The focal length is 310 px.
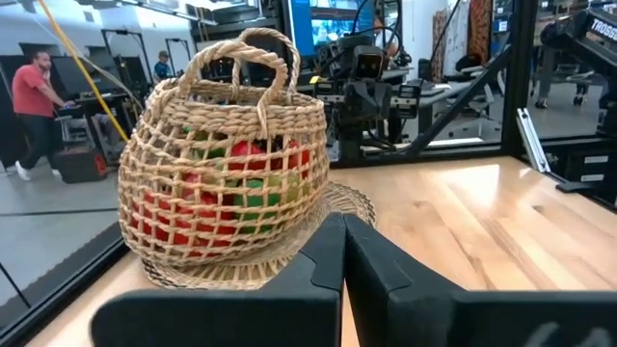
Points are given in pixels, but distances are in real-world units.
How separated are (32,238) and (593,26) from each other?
3.529 metres

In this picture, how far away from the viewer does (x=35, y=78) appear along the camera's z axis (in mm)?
3698

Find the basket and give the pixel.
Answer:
[194,222]

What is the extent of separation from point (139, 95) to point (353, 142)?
180.73 inches

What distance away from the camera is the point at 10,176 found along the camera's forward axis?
427.8 centimetres

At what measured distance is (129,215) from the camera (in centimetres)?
39.2

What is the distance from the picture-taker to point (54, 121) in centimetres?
397.7

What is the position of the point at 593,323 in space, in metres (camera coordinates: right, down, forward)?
(0.032, 0.017, 0.036)

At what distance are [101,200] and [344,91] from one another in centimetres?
347.1

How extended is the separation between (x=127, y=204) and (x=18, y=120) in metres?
5.261

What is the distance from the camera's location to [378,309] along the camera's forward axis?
64 millimetres

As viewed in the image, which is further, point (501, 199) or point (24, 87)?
point (24, 87)

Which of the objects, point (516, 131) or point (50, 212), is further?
point (50, 212)

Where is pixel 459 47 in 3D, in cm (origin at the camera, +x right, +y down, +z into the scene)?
(209.9, -182.5, 438.0)

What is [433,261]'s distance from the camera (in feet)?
1.244

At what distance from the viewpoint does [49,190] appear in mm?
3626

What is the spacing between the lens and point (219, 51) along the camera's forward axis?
252mm

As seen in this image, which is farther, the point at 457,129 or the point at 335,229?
the point at 457,129
